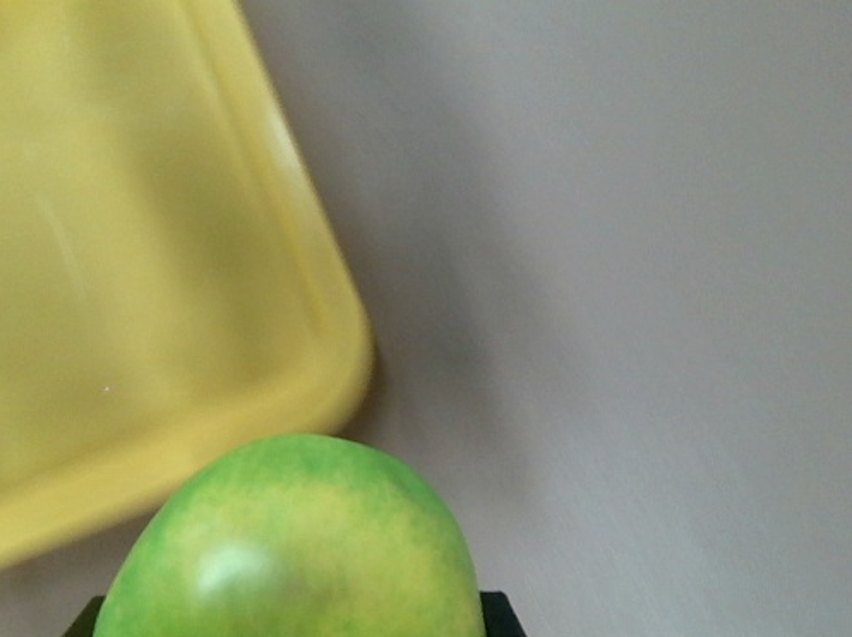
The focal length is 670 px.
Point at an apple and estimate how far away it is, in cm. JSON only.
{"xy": [288, 632], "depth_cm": 11.0}
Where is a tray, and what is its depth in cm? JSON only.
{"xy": [71, 281], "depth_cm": 28.2}
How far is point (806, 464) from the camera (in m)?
0.223
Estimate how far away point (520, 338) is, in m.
0.244
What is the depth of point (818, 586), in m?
0.221
